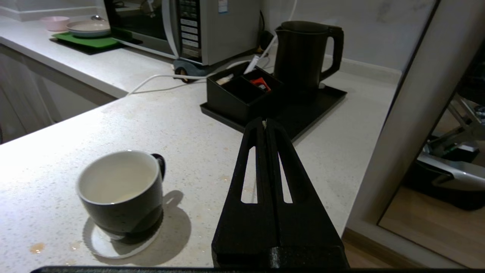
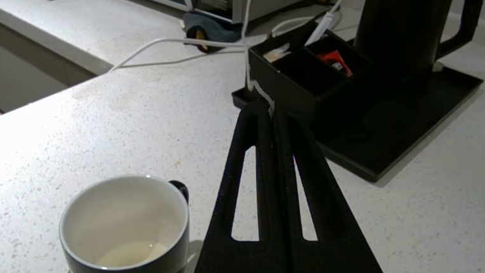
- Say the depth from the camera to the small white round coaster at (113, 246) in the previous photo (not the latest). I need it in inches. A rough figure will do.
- 13 inches
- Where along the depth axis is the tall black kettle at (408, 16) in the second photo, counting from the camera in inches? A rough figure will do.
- 23 inches
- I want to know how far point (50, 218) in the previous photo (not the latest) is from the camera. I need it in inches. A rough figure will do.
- 14 inches
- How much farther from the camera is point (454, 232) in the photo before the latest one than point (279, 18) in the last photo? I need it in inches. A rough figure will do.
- 14 inches
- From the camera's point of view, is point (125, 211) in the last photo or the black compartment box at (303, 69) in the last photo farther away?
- The black compartment box at (303, 69) in the last photo
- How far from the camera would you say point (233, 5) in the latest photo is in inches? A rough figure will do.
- 30 inches
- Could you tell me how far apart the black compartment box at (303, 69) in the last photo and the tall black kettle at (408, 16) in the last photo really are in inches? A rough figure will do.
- 7 inches
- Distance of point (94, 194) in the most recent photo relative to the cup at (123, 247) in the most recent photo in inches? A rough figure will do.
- 2 inches
